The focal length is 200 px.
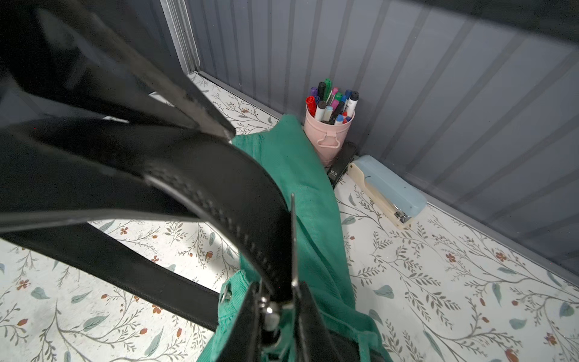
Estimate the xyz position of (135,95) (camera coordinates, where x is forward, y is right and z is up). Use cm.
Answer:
(8.6, -6.2, 3.3)

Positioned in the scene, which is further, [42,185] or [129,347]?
[129,347]

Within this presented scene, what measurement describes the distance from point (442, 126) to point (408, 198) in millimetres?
136

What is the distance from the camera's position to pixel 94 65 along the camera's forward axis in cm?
8.7

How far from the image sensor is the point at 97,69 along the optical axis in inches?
3.39

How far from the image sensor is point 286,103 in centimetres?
55.4

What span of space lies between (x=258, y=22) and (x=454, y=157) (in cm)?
48.2

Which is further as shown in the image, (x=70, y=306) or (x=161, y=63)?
(x=70, y=306)

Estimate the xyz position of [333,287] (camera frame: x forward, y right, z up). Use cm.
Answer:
(29.3, 7.6, -14.9)

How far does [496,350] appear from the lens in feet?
0.939

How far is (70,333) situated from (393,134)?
0.611 meters

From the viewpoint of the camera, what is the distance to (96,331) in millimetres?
280

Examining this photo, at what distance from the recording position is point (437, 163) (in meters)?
0.401

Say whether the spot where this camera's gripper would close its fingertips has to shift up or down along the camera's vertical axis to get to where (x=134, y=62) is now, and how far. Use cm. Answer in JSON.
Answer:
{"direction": "up", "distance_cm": 8.3}

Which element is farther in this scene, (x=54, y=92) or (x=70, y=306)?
(x=70, y=306)

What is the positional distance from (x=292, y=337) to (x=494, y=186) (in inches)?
18.83

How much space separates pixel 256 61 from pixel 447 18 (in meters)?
0.395

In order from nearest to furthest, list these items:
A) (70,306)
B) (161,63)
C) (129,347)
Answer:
(161,63)
(129,347)
(70,306)

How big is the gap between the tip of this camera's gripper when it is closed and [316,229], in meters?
0.261

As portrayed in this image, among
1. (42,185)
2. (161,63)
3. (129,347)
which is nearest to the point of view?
(42,185)

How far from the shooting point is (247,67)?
0.563 m

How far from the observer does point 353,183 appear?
1.430 ft

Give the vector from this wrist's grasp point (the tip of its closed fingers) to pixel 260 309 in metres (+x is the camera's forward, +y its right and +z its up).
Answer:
(-0.025, -0.008, 0.008)

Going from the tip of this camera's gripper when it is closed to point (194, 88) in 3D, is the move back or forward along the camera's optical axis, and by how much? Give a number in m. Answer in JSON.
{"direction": "back", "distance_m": 0.022}

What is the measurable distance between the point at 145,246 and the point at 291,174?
0.287 meters

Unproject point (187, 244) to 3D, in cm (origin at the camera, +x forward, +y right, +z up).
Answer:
(35.2, -16.2, -10.8)

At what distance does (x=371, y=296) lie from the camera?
31.9 centimetres
